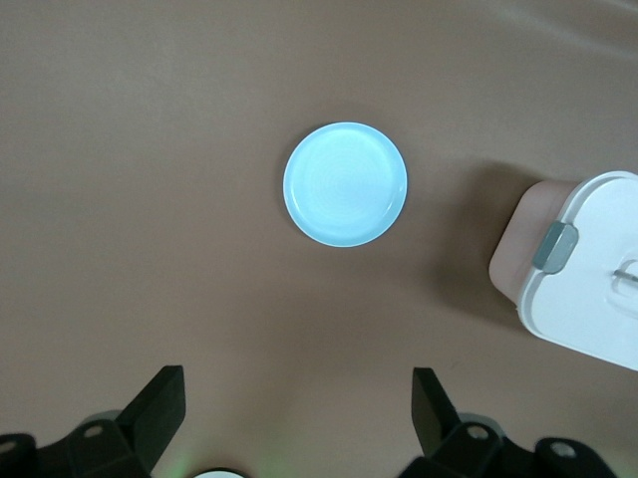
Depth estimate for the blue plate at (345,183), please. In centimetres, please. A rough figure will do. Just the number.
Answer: 59
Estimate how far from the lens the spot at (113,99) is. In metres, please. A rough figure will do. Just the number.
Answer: 0.53
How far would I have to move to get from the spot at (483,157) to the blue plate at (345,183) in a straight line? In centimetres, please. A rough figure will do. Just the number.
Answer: 23
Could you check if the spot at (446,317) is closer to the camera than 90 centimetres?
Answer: yes
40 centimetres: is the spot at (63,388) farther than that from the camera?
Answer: yes
